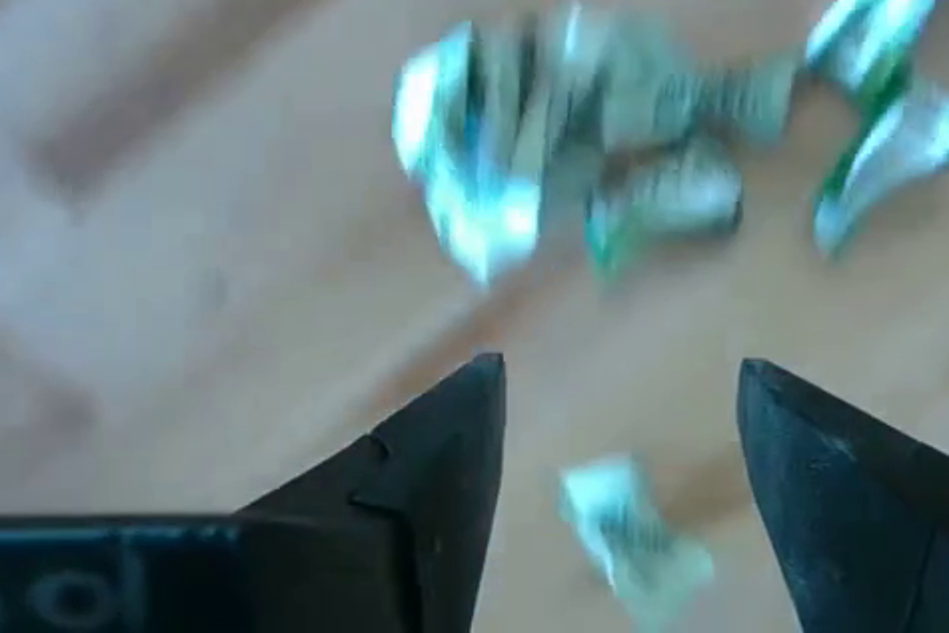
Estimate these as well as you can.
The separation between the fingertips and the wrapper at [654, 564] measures 14.2 cm.
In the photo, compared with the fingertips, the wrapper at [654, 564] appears lower.
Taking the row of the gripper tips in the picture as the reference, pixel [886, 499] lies below it.
